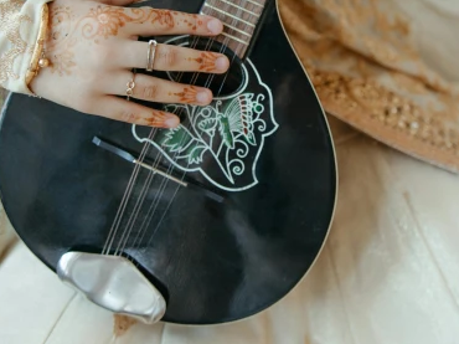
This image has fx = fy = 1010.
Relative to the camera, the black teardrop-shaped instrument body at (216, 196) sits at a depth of 0.766 m.
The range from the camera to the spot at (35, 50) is 0.733 m.
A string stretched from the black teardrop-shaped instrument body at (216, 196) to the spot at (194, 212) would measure 0.021 m.
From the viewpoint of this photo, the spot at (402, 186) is 0.873 m away.
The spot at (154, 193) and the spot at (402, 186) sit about 0.229 m from each other.
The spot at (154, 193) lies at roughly 0.768 m from the camera.
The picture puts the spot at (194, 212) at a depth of 0.766 m.
